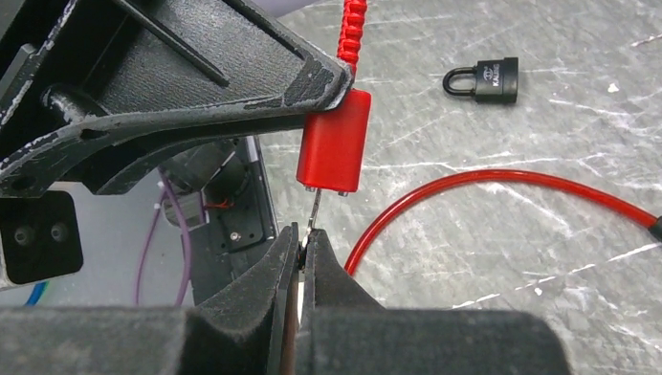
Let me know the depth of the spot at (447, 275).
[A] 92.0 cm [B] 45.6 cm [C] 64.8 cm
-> B
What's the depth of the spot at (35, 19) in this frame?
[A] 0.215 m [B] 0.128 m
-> B
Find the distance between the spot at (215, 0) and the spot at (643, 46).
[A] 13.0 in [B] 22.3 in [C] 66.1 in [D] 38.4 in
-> B
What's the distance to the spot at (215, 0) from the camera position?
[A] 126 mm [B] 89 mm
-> A
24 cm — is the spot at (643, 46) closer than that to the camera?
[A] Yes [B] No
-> B
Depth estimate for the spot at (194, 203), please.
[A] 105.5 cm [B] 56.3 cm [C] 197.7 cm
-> B
